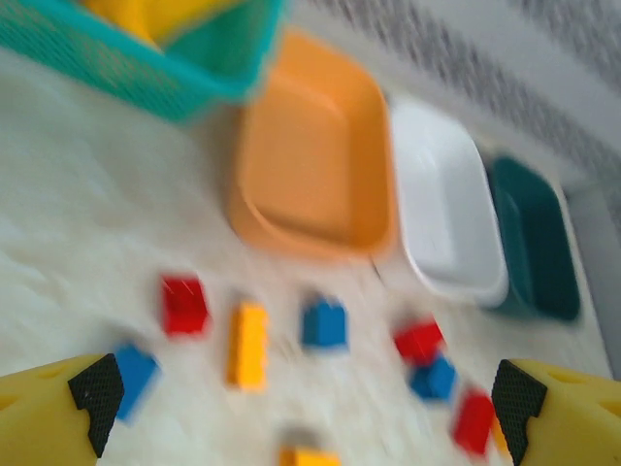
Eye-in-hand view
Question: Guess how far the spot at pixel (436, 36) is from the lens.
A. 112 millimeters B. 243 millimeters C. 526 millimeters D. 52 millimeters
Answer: C

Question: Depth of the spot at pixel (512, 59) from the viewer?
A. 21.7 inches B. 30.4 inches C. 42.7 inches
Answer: A

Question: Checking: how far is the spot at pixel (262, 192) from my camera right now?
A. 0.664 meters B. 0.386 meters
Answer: B

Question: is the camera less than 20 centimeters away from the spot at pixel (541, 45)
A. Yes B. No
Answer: B

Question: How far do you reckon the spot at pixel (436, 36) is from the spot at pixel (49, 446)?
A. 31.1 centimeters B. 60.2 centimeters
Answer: B

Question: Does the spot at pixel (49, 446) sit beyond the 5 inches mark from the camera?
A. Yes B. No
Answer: B

